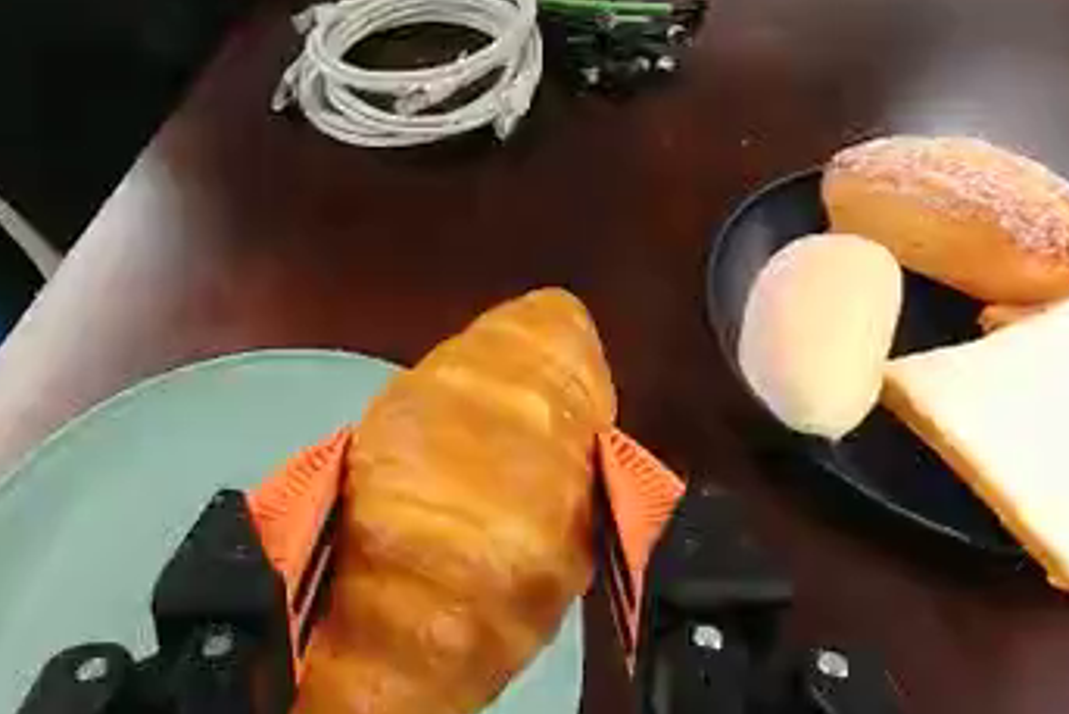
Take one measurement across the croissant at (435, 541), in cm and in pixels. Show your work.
True span ≈ 5.6 cm
Opposite edges: (340, 517), (588, 580)
Span in pixels = sqrt((588 - 340)^2 + (580 - 517)^2) = 256 px
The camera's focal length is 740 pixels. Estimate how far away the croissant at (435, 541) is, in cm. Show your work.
Distance = focal length * true span / span in pixels = 740 * 5.6 / 256 = 16.2 cm
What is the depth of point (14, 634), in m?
0.282
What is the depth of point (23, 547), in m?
0.303
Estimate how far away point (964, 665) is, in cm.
27.6
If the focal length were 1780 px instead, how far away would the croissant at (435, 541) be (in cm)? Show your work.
Distance = focal length * true span / span in pixels = 1780 * 5.6 / 256 = 38.9 cm
